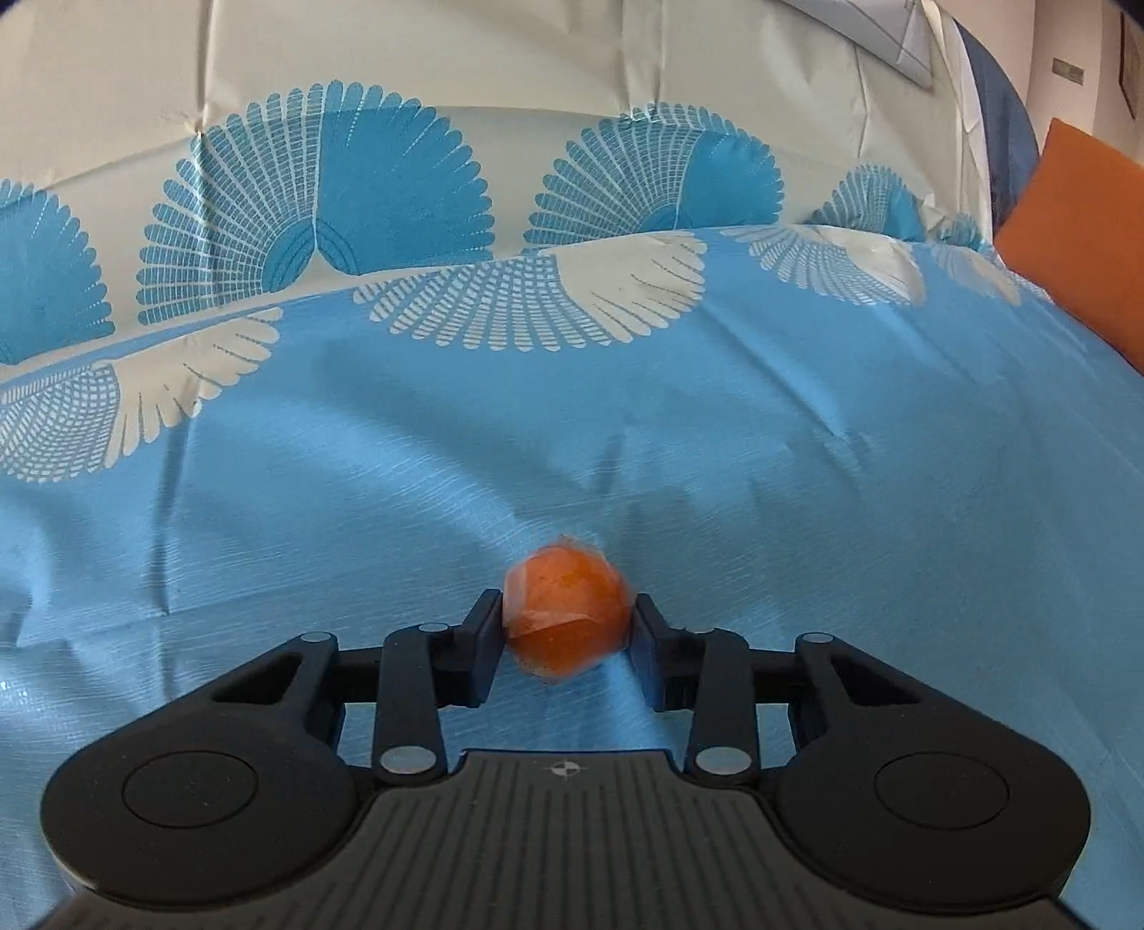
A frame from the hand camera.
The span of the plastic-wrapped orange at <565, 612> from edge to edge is 3.3cm.
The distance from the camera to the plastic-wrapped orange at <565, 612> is 12.4cm.
